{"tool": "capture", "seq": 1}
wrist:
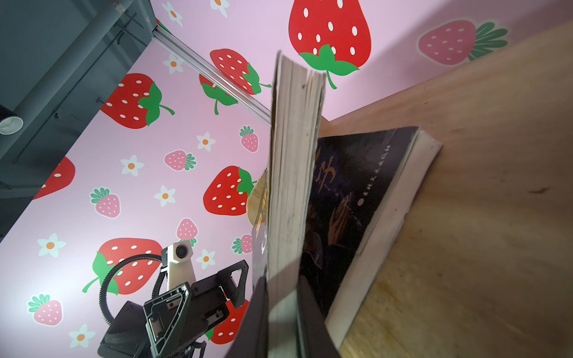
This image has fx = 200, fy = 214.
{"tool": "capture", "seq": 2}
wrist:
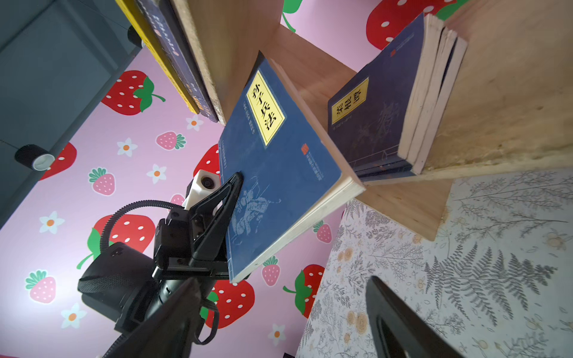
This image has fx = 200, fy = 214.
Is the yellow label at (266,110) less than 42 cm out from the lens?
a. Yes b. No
a
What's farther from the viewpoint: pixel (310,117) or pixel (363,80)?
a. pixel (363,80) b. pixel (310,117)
a
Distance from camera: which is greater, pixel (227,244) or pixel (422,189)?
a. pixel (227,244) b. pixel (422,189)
b
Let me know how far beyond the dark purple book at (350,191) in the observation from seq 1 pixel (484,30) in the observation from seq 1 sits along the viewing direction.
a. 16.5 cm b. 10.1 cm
b
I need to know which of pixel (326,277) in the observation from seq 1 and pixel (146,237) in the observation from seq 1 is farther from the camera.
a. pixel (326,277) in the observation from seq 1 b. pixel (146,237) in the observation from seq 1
b
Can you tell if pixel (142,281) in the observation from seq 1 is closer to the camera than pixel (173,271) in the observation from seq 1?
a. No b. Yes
a
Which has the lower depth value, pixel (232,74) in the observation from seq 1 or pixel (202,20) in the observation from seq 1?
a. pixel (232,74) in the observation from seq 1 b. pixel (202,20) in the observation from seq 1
b
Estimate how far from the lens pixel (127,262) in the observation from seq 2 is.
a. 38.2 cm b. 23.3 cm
b
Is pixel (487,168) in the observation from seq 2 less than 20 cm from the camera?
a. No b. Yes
b
